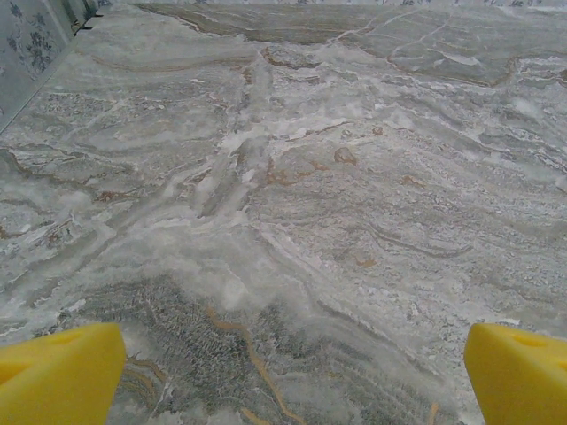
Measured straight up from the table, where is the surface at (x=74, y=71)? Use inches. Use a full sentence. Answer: Measured up from the table, the surface at (x=74, y=71) is at 0.0 in.
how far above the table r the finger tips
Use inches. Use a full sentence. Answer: The fingertips are 2.3 in off the table.
